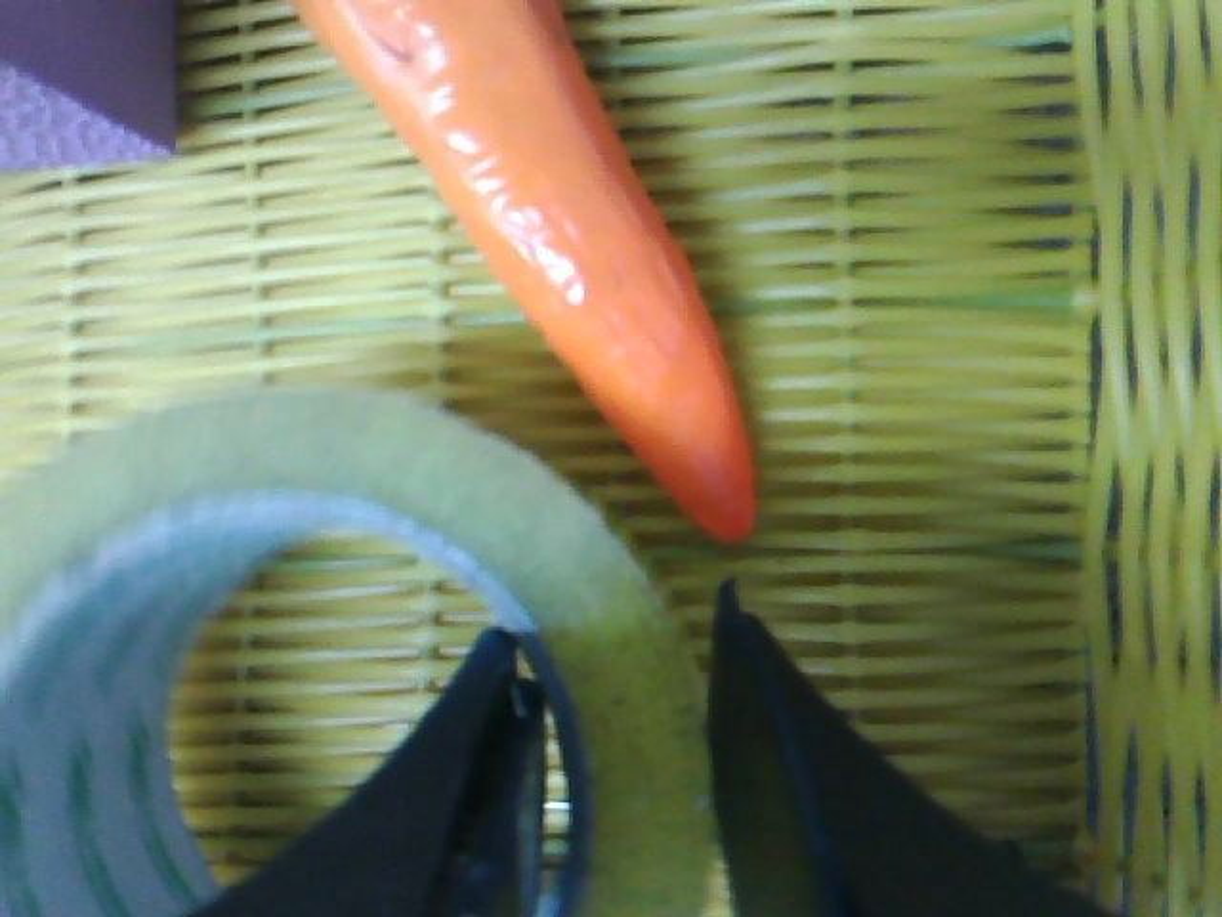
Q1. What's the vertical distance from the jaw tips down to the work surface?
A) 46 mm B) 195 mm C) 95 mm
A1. A)

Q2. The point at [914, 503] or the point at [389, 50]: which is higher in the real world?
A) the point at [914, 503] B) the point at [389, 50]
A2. B)

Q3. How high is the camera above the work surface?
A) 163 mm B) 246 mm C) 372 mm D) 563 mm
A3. A)

